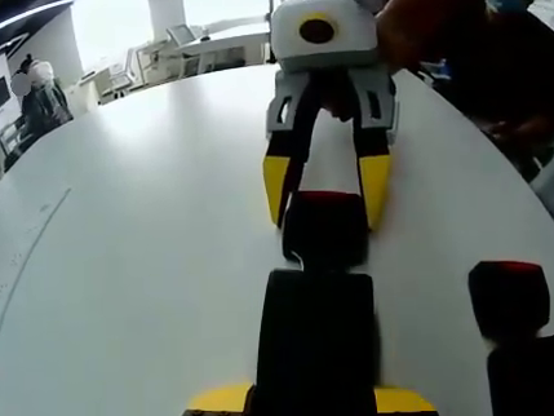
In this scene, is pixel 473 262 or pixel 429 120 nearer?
pixel 473 262

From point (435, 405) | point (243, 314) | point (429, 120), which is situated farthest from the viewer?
point (429, 120)

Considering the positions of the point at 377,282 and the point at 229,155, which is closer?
the point at 377,282

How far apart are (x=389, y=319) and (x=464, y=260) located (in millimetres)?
76

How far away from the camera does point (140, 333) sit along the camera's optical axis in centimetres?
14.2

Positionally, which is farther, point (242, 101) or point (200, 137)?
point (242, 101)

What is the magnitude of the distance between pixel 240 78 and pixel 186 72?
5.907 feet

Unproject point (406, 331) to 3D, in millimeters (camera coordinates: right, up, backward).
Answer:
(70, -65, -126)

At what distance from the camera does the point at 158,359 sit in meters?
0.129

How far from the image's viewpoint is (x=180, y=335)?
0.460ft

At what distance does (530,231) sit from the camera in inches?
6.55

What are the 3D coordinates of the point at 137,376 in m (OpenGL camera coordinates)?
(-0.085, -0.091, -0.122)

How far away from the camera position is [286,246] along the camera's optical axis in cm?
16.5

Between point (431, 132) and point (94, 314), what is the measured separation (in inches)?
15.29

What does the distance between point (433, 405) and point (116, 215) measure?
0.287m

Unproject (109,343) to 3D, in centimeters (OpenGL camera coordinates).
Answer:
(-11.3, -8.0, -13.8)

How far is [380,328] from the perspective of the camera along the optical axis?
0.129 metres

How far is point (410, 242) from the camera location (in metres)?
0.172

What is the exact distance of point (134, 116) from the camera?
18.17 inches

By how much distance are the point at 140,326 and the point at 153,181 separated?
0.161m

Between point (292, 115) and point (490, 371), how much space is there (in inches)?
8.39

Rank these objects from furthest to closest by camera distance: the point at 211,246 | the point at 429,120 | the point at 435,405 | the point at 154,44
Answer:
the point at 154,44 → the point at 429,120 → the point at 211,246 → the point at 435,405

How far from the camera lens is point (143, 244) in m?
0.199
